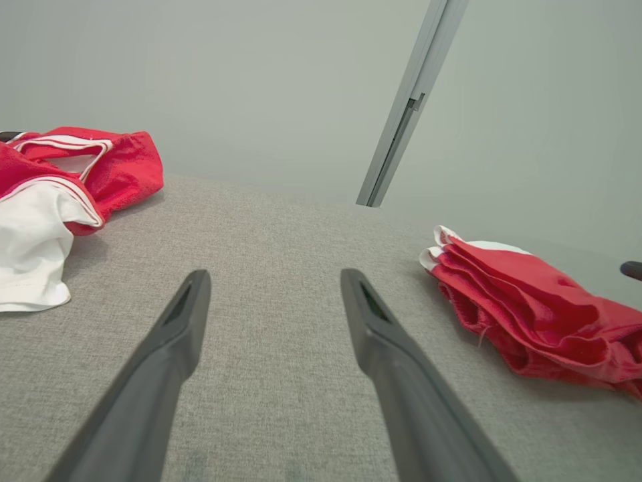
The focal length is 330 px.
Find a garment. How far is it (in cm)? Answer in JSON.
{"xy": [569, 337], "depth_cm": 21.2}
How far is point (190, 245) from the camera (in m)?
0.29
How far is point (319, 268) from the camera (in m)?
0.30
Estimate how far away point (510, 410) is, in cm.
21.4
